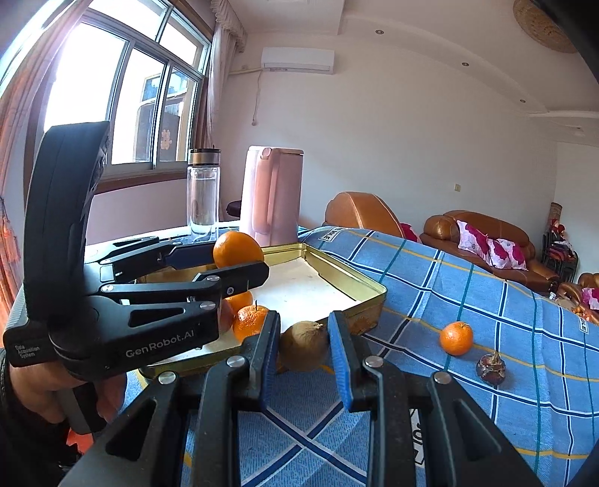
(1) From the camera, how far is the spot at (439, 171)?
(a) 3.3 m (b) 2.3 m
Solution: (b) 2.3 m
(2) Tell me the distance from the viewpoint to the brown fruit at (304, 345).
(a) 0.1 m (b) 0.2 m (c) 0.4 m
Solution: (a) 0.1 m
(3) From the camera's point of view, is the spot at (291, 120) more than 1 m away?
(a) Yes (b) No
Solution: (a) Yes
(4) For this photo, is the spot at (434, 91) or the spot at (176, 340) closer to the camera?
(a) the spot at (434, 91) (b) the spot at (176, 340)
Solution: (b) the spot at (176, 340)
